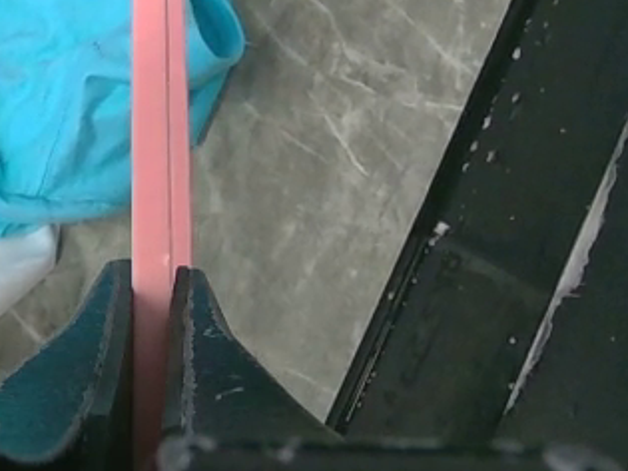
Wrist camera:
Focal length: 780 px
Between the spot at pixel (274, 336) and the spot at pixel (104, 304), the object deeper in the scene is the spot at pixel (274, 336).
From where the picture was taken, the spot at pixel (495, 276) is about 39 centimetres away.
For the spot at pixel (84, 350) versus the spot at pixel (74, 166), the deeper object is the spot at pixel (74, 166).
